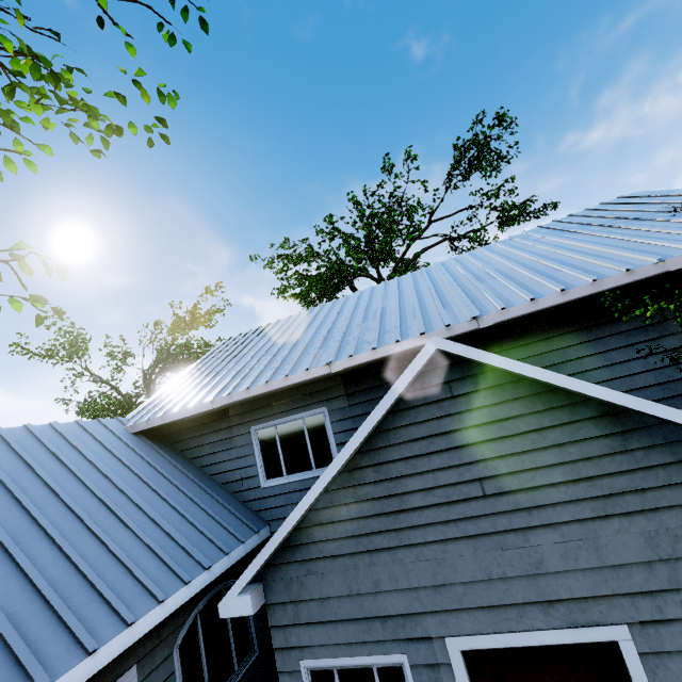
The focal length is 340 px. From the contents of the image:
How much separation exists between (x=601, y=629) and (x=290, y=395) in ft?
20.1

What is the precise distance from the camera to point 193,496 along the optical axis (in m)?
7.31

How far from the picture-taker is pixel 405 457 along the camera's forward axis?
4.11 m

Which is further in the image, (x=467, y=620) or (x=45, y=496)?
(x=45, y=496)

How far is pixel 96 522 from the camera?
561cm

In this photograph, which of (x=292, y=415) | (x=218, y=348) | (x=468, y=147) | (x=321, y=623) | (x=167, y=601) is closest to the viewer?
(x=321, y=623)

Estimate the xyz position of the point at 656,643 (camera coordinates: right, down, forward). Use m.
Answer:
(2.94, 2.82, 3.18)

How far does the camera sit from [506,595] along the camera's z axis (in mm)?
3594

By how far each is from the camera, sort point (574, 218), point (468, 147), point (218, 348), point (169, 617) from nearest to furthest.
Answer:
1. point (169, 617)
2. point (574, 218)
3. point (218, 348)
4. point (468, 147)

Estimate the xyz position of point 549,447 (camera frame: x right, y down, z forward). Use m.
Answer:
(2.25, 1.14, 3.68)

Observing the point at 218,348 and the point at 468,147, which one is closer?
the point at 218,348

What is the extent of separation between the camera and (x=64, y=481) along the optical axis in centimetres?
610

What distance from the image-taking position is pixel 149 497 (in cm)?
673

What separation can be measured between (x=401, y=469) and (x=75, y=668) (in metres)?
4.20

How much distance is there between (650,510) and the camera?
11.0 ft

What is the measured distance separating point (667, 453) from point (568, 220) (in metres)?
9.31

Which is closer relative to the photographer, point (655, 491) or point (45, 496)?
point (655, 491)

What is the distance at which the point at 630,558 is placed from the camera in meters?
3.32

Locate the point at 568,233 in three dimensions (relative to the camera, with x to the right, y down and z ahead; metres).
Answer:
(6.12, -2.88, 9.18)

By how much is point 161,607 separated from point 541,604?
4.92 metres

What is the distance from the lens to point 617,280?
571 centimetres

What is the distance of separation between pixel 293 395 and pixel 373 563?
4351 mm

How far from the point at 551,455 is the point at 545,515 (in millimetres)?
623
